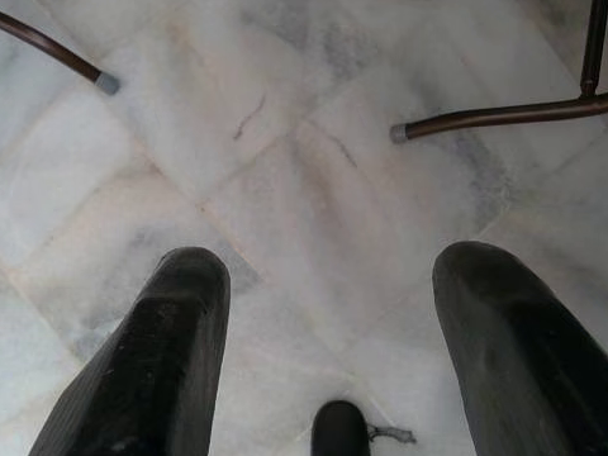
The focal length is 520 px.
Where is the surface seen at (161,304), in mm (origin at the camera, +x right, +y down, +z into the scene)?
(-20, 11, 72)

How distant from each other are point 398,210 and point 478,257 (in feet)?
1.993

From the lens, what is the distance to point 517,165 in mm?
710

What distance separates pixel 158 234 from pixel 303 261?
0.650ft

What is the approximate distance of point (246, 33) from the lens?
2.521 ft

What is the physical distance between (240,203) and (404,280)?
0.795ft

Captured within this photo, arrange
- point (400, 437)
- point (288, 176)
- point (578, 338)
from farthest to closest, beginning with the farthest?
1. point (288, 176)
2. point (400, 437)
3. point (578, 338)

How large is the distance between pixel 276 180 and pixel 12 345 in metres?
0.412

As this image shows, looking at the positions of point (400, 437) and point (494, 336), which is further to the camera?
point (400, 437)

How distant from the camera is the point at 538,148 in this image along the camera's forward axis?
2.351 feet

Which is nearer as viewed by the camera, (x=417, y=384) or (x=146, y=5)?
(x=417, y=384)

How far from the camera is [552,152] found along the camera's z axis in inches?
28.14

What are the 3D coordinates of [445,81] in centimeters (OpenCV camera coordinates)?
(20.1, -21.0, 74.8)

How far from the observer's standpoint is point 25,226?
0.701m

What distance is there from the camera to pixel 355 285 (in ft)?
2.191

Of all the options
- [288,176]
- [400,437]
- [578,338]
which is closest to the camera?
[578,338]

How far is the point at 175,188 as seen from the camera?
708 millimetres

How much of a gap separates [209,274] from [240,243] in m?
0.602

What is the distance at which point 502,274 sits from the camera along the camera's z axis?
0.086m

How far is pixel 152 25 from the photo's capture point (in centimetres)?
77.5

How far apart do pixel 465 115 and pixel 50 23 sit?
0.623 m

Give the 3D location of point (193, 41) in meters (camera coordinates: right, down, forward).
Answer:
(-0.165, -0.275, 0.766)
